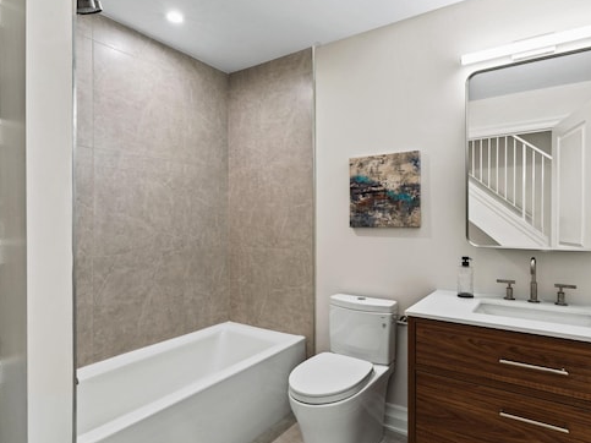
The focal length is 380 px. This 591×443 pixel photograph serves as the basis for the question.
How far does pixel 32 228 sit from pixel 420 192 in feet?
5.99

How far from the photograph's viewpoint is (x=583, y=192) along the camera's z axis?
1.66 meters

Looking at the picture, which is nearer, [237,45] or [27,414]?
[27,414]

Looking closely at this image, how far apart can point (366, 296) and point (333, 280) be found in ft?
0.85

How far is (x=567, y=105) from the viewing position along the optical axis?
1.71m

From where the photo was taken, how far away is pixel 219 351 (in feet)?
9.13

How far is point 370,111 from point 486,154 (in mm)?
757

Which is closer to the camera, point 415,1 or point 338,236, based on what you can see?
point 415,1

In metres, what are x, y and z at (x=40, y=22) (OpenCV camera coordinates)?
(-0.70, -0.55, 1.07)

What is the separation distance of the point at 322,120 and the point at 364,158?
436 mm

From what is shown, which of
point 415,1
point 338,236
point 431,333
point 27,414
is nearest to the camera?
point 27,414

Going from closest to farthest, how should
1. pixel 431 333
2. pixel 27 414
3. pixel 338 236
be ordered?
pixel 27 414 < pixel 431 333 < pixel 338 236

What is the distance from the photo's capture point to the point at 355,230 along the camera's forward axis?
2408mm

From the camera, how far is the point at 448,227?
6.75 ft

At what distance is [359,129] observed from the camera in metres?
2.39

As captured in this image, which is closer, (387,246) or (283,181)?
(387,246)

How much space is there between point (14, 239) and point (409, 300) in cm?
187

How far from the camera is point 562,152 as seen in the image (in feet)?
5.62

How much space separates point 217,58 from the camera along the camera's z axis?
2731 mm

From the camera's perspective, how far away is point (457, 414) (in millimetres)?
1506

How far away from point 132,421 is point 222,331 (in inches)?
50.3

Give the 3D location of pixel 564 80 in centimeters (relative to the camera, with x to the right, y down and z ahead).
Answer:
(126, -66, 171)

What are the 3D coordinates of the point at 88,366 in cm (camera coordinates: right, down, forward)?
(-115, 81, 213)
